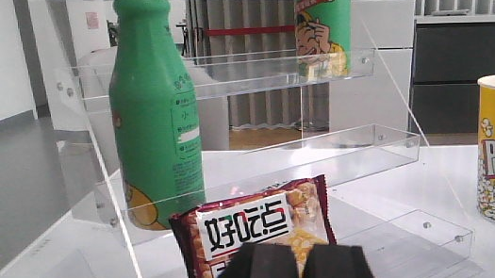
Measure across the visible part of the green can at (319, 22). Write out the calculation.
Real size ~ 6.3 cm
Opposite edges: (295, 22), (350, 22)
Size in the image = 350 - 295 = 55 px
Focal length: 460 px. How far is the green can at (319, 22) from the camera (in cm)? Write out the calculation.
Distance = focal length * real size / size in the image = 460 * 6.3 / 55 = 52.7 cm
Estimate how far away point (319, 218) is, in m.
0.408
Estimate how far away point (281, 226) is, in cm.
38.4
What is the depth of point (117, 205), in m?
0.339
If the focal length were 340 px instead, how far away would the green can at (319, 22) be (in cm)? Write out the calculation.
Distance = focal length * real size / size in the image = 340 * 6.3 / 55 = 38.9 cm
